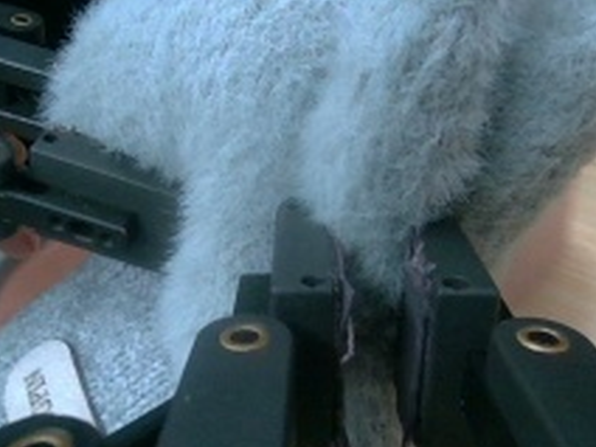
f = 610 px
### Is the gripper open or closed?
Partly open

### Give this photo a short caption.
Robot gripper at a fluffy plush item

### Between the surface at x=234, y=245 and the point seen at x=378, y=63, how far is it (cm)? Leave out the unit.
5.1

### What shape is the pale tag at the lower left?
It is a flat strip with a rounded top end.

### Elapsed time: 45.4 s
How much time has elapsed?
45.4 s

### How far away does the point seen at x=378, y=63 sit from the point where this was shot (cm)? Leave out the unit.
8.7

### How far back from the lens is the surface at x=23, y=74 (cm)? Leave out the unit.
14.4

